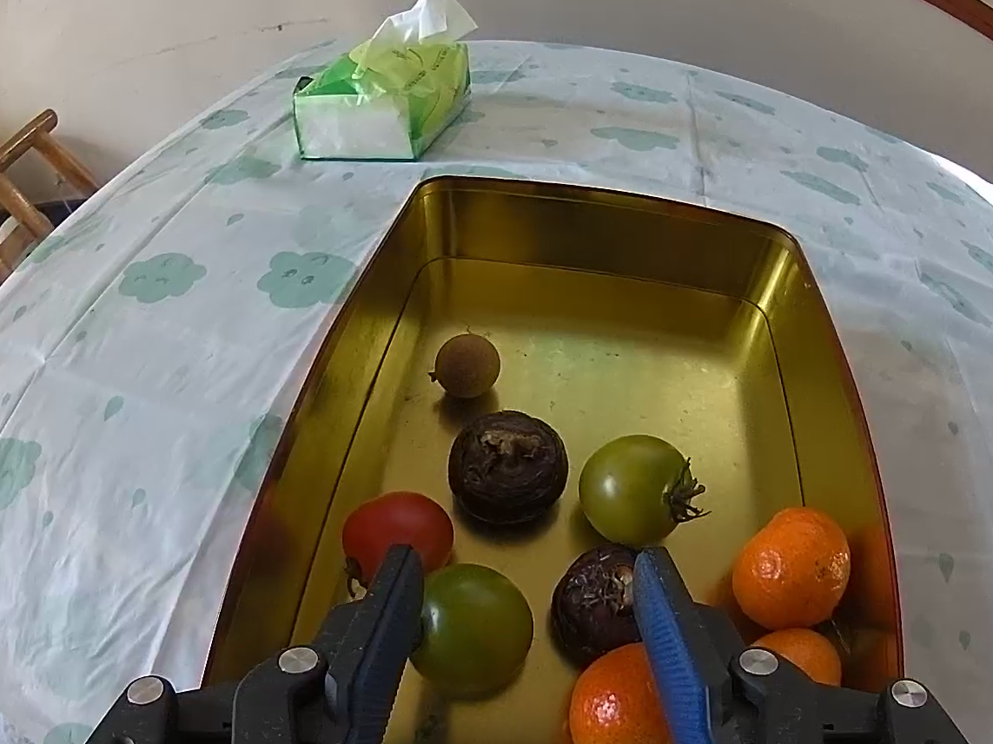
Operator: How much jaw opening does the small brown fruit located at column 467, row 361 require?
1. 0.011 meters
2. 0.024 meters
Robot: 2
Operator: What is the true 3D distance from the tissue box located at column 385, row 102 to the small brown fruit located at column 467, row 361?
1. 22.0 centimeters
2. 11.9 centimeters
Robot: 1
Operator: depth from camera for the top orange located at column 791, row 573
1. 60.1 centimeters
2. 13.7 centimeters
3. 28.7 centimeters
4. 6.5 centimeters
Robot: 2
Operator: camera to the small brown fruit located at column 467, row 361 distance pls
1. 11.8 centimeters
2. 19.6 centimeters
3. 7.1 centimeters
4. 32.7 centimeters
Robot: 2
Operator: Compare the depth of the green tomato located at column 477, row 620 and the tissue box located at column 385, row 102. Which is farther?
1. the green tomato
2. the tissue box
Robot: 2
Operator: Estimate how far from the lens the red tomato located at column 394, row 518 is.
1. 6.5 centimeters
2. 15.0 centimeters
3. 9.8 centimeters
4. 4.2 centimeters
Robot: 2
